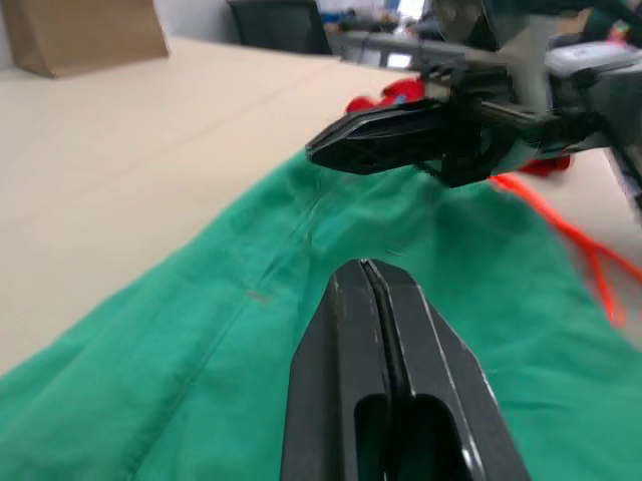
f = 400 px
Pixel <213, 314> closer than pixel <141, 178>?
yes
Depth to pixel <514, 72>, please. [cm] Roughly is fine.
19
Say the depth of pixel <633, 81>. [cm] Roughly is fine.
21
